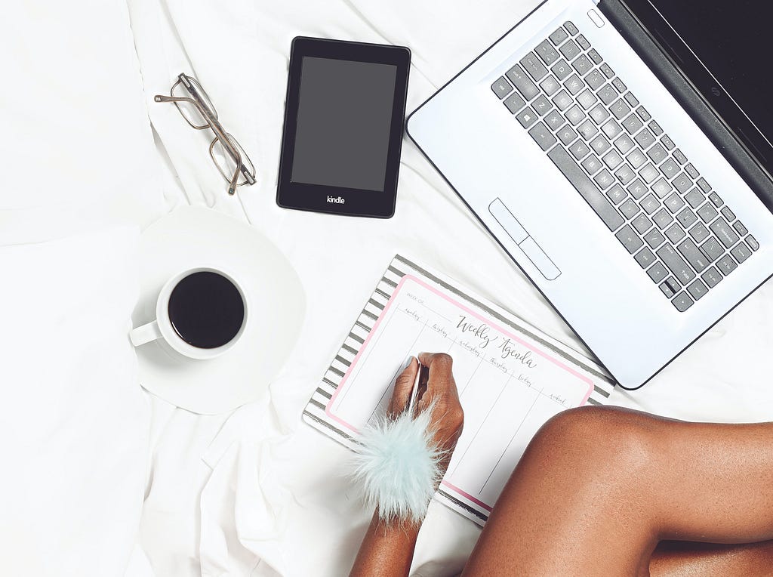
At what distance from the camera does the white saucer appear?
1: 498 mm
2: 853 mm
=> 2
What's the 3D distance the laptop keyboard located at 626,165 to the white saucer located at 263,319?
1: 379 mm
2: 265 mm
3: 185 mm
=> 1
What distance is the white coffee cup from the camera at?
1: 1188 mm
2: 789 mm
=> 2
